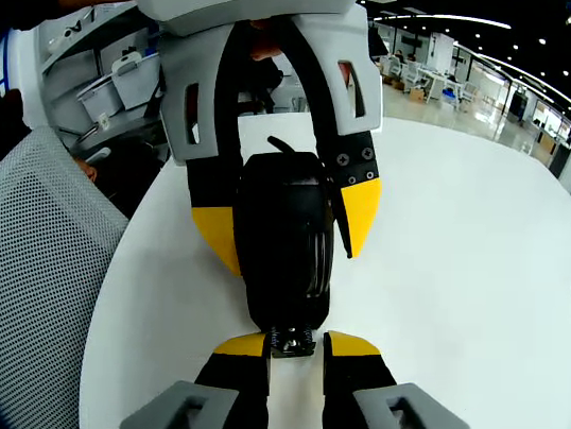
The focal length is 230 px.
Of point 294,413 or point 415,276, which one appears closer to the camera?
point 294,413

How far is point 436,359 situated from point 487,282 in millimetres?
94

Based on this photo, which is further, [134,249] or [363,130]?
[134,249]

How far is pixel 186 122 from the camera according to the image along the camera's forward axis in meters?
0.091

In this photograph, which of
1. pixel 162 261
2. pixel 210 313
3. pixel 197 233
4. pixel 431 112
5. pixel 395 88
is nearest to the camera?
pixel 210 313

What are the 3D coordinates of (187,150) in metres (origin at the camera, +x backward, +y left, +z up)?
(-0.096, 0.046, 0.030)

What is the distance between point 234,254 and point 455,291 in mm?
167

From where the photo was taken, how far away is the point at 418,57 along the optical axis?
3.572m

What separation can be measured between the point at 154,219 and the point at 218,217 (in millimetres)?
146

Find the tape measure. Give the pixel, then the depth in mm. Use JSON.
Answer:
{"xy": [284, 238], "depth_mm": 96}

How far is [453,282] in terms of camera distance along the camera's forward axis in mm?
138

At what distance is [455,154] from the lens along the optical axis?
310 millimetres

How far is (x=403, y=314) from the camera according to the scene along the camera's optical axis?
0.127 meters

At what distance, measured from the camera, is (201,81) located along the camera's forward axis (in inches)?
3.29

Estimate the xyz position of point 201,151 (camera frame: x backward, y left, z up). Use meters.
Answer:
(-0.096, 0.039, 0.029)

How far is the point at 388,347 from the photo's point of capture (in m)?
0.112

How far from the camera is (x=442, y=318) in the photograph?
0.391 ft

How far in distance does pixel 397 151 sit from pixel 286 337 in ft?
1.000
